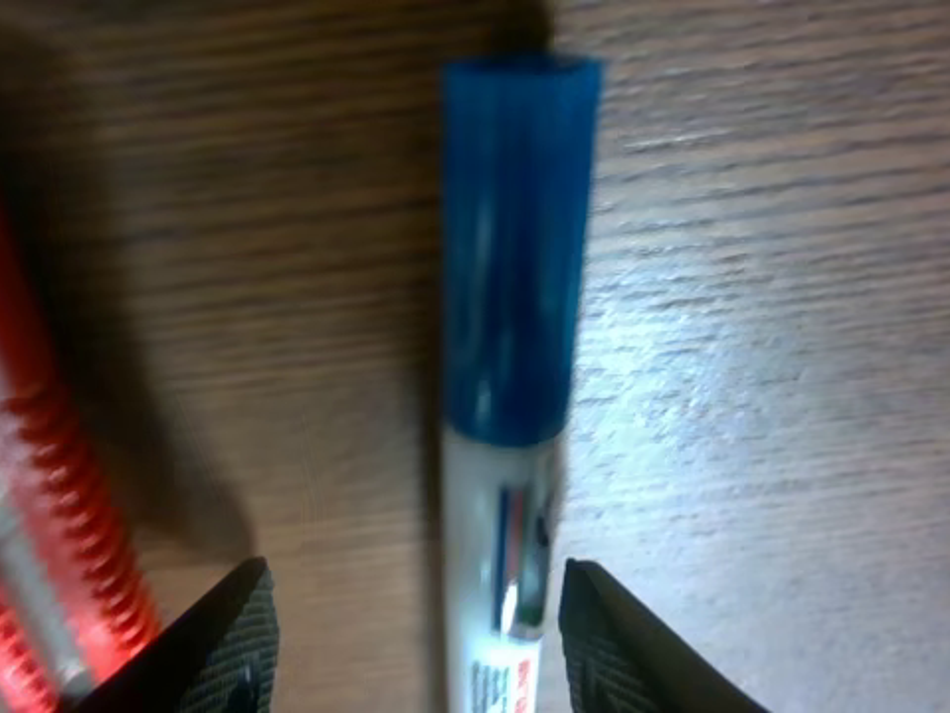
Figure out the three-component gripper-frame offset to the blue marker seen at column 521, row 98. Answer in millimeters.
right: 9 mm, up: 68 mm, back: 15 mm
